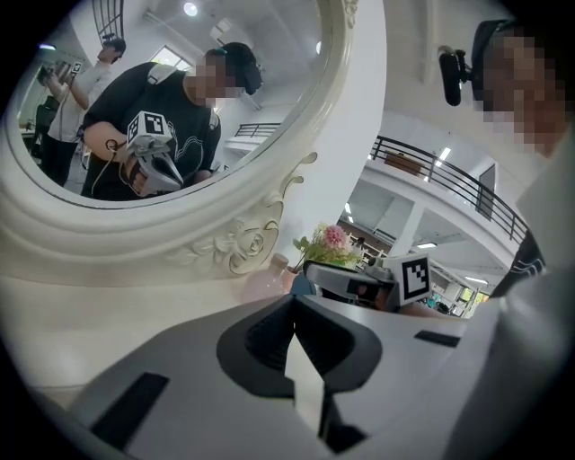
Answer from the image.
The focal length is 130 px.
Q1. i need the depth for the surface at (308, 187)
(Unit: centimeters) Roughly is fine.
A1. 37 cm

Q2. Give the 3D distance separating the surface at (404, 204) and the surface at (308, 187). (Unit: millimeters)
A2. 3197 mm

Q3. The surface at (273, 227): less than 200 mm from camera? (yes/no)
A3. no

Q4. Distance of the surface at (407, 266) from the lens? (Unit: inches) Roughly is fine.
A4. 6 in

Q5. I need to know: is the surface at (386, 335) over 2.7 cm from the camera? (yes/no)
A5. yes

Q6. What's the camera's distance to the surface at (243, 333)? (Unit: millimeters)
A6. 56 mm

